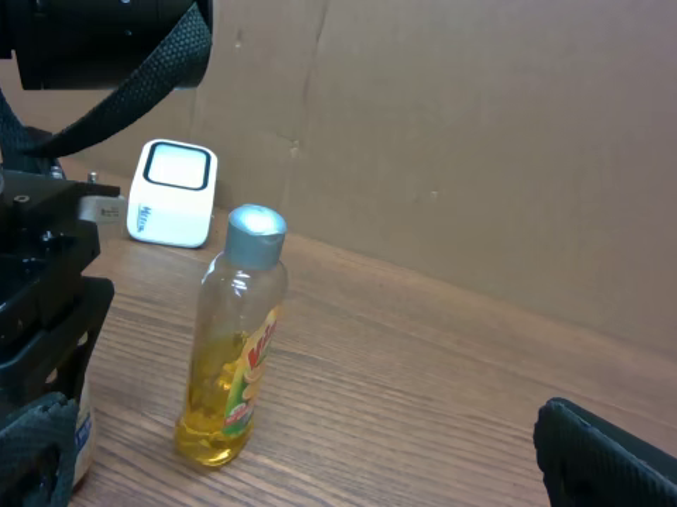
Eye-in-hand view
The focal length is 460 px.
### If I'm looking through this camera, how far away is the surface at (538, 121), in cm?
about 54.6 centimeters

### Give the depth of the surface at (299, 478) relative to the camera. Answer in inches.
about 11.7 inches

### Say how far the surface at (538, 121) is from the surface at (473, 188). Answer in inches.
about 4.1 inches

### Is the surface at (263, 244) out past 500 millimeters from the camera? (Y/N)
N

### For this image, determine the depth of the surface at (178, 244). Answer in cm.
about 51.5 centimeters

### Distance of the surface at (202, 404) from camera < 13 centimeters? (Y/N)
N

